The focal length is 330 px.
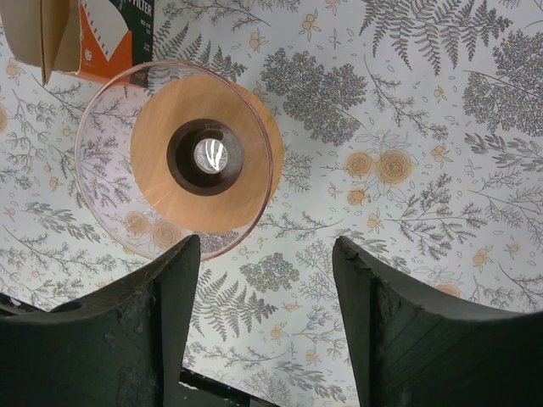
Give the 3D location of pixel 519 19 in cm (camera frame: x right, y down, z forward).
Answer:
(26.3, -19.6, 34.8)

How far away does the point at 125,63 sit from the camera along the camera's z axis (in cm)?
32.8

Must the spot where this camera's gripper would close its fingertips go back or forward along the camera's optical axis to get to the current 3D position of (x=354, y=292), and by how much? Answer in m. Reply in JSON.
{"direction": "back", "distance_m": 0.035}

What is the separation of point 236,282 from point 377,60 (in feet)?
1.034

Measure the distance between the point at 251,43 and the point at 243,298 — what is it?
0.312 metres

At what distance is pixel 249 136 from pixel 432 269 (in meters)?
0.301

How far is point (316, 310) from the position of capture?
43.4cm

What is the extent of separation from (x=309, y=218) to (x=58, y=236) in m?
0.332

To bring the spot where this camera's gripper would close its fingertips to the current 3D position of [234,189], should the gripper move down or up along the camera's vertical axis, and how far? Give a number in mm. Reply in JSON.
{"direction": "up", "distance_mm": 29}

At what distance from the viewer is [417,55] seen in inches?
14.24

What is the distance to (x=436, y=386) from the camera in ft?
0.209

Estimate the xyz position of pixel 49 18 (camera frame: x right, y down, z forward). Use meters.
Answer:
(-0.163, -0.138, 0.243)

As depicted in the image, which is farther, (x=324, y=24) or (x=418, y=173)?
(x=418, y=173)

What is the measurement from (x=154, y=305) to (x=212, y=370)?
1.405 ft

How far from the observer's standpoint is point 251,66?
376mm

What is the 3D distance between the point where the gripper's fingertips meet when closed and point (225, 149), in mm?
125

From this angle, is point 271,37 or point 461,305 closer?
point 461,305

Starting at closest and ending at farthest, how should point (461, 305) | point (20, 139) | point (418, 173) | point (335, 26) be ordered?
point (461, 305), point (335, 26), point (418, 173), point (20, 139)

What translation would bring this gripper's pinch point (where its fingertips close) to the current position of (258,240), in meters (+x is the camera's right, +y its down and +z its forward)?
(-0.013, 0.027, 0.270)

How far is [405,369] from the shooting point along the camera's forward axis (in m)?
0.073

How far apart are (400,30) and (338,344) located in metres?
0.388

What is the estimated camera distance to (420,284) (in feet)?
0.300

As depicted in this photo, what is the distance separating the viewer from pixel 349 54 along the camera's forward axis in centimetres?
36.6

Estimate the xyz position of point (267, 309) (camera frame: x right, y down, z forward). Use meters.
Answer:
(-0.003, 0.139, 0.438)

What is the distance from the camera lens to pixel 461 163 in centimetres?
38.2

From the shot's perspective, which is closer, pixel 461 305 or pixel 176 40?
pixel 461 305

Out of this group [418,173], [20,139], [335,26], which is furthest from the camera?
[20,139]
